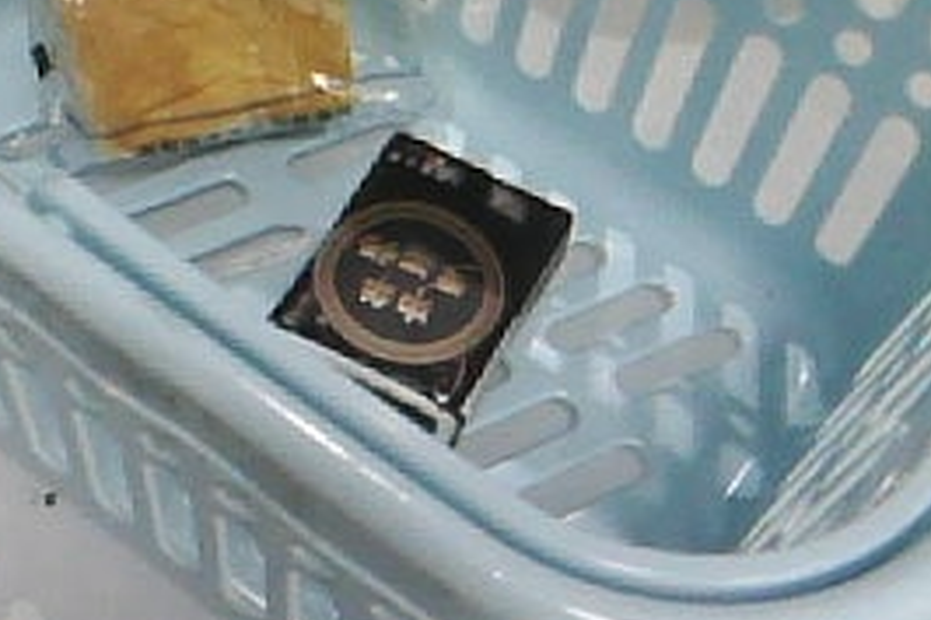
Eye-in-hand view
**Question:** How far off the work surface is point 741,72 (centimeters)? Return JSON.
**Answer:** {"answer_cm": 6.8}

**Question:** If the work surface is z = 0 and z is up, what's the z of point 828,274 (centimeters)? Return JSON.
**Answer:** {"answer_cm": 2.5}

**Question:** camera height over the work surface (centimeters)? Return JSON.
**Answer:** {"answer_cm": 39.5}

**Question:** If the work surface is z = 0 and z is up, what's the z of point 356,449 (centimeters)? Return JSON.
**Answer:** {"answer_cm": 18.5}

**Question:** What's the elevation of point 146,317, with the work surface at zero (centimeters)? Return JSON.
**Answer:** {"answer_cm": 18.4}

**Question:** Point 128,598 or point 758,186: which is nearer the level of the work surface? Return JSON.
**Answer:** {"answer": "point 128,598"}

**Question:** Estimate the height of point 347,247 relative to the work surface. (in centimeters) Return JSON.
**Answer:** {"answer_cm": 3.4}

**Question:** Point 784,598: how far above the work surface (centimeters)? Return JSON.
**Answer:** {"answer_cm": 18.5}

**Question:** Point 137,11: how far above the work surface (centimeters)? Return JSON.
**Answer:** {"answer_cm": 5.8}

